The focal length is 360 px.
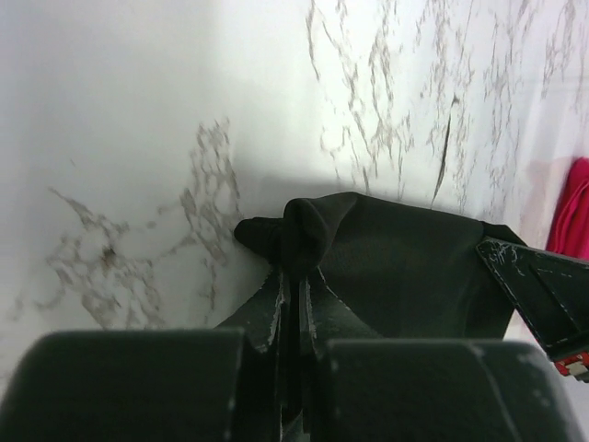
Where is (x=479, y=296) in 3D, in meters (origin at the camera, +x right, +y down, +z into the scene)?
(0.134, 0.056, 0.268)

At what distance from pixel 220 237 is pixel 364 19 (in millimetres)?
112

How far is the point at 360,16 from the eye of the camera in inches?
6.04

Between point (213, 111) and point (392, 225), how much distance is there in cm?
11.4

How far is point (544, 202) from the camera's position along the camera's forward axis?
1.227 feet

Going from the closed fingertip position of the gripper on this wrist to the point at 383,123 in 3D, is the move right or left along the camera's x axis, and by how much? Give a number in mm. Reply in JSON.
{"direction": "right", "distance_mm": 43}

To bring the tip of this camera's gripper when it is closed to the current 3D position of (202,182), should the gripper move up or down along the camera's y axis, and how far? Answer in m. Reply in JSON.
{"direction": "up", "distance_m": 0.032}

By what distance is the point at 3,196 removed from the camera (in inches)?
3.51

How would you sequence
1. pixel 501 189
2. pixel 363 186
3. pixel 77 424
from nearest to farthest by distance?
pixel 77 424, pixel 363 186, pixel 501 189

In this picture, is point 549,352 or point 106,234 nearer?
point 106,234

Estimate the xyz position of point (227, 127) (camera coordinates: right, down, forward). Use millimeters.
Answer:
(-25, -33, 125)

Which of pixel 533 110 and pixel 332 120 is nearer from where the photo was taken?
pixel 332 120

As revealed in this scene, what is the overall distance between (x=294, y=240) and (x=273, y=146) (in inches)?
1.50

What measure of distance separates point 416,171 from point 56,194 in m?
0.173

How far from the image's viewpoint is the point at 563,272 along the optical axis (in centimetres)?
23.6

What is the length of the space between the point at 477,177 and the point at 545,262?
7.3 cm

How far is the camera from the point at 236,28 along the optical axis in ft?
0.391

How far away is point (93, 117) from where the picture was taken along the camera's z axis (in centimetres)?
9.8

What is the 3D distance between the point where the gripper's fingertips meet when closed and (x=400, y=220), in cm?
7.7

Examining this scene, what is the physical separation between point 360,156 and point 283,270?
2.96 inches

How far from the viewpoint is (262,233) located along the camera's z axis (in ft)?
0.432

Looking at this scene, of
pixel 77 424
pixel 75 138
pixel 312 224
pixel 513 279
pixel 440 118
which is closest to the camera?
pixel 77 424

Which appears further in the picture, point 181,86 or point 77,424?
point 181,86

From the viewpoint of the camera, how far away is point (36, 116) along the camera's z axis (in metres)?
0.090

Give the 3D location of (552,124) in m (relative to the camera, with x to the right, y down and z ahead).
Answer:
(0.242, -0.094, 0.341)

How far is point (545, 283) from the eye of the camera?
241 mm

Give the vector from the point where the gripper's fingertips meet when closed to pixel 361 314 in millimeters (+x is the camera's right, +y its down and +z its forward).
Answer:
(34, 29, 39)
